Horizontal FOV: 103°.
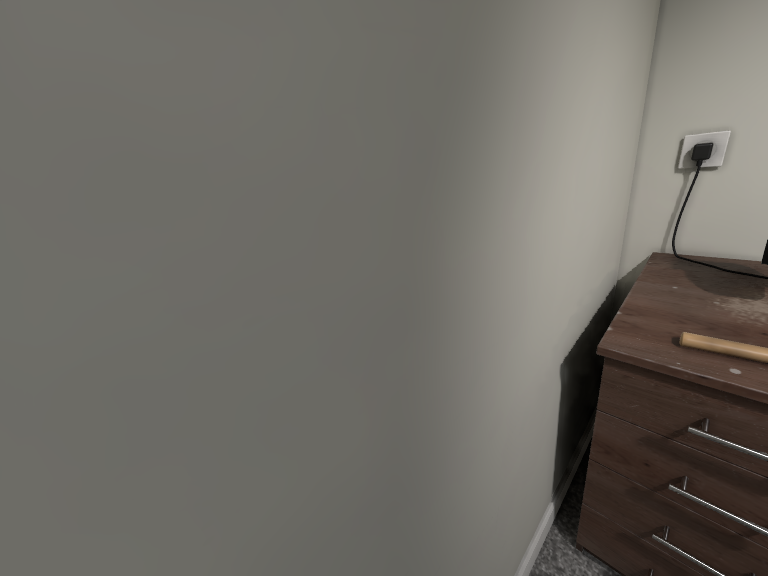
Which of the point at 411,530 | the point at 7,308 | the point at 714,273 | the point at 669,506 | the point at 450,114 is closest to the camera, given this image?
the point at 7,308

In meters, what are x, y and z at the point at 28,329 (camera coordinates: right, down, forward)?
(-0.157, 0.018, 0.137)

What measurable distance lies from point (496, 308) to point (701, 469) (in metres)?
0.574

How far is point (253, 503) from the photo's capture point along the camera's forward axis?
9.20 inches

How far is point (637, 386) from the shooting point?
62.3cm

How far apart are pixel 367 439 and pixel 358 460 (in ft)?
0.071

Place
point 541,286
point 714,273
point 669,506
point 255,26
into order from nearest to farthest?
point 255,26 < point 541,286 < point 669,506 < point 714,273

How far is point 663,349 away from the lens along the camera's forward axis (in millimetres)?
596

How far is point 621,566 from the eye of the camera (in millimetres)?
846

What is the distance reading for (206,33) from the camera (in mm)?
160

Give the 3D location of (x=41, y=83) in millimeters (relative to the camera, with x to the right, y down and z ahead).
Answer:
(-140, -83, 126)

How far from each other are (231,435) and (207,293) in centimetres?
10.2

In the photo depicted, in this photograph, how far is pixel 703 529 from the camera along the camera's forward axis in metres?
0.646

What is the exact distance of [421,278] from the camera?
12.67 inches

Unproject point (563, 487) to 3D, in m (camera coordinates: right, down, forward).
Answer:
(0.618, 0.687, 1.062)

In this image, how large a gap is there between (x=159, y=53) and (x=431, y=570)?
66.8 cm

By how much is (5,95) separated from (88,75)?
0.096 ft

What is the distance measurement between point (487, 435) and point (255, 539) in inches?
15.98

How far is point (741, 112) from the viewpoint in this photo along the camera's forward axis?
745mm

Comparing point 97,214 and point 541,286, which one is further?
point 541,286

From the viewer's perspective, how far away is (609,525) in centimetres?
81.8

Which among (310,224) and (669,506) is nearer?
(310,224)
